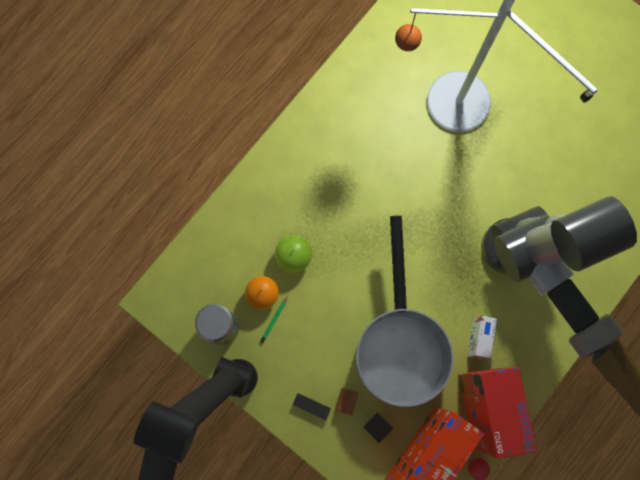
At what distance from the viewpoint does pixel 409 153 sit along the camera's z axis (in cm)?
151.6

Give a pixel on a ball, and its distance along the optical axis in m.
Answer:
(408, 37), 1.206 m

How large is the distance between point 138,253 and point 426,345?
3.645ft

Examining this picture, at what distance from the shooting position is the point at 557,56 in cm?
108.9

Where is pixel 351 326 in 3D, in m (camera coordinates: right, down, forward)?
(0.060, 0.163, 1.455)

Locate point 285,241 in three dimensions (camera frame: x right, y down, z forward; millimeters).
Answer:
(-64, 3, 1426)

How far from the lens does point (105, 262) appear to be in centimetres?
225.9

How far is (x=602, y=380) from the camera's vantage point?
2199 millimetres

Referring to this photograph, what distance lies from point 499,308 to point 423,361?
0.18 metres

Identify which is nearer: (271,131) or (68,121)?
(271,131)

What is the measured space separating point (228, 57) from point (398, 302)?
4.209 feet

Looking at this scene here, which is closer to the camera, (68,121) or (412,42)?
(412,42)

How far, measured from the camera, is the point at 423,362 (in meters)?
1.44

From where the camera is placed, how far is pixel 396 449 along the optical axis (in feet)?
4.64

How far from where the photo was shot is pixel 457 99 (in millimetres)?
1505

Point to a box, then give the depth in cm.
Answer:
(498, 411), 123.4 cm

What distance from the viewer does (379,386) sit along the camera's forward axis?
4.696 ft

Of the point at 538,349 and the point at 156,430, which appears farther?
the point at 538,349

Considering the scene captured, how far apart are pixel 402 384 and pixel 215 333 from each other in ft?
1.20
